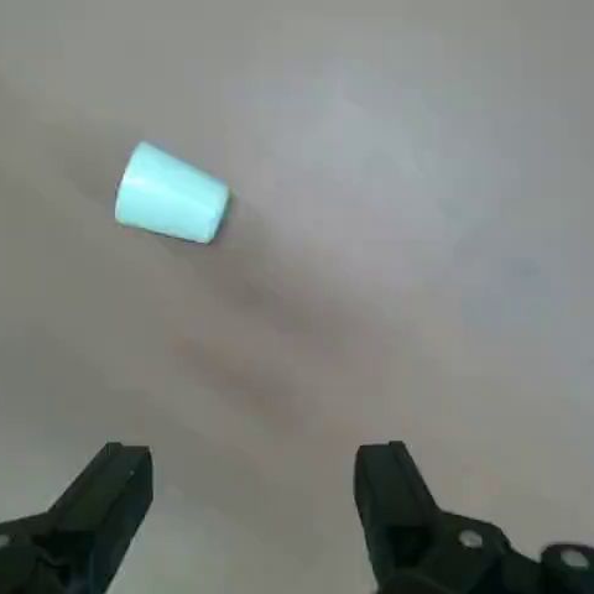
Query: How about the blue cup at pixel x=172, y=198, does it exceed 4 cm across?
Result: yes
